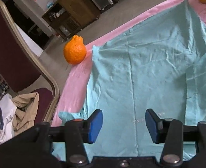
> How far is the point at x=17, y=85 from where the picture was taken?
73.8 cm from the camera.
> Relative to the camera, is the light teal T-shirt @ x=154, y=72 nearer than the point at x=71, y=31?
yep
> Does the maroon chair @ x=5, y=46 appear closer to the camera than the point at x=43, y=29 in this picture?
yep
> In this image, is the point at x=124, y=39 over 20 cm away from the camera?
yep
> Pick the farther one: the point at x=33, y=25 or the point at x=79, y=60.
The point at x=33, y=25 lies farther out.
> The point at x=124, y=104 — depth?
33.5 cm or so.
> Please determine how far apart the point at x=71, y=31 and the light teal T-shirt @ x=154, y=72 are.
Straight line: 237.4 cm.
